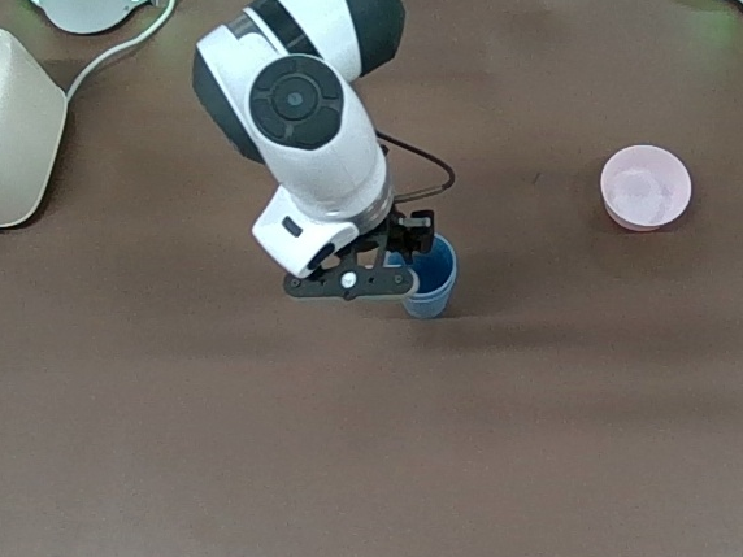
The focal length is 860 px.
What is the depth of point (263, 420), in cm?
108.8
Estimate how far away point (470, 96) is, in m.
1.24
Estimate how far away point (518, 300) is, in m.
1.14
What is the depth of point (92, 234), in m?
1.19
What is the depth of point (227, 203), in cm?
119.8
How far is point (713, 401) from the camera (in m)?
1.08
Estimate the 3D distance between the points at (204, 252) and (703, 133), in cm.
72.0
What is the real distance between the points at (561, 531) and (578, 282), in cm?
32.4
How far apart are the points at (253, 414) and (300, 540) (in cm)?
16.9
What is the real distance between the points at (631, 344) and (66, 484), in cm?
73.5
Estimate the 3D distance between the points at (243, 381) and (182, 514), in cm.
17.9
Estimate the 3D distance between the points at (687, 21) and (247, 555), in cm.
98.1
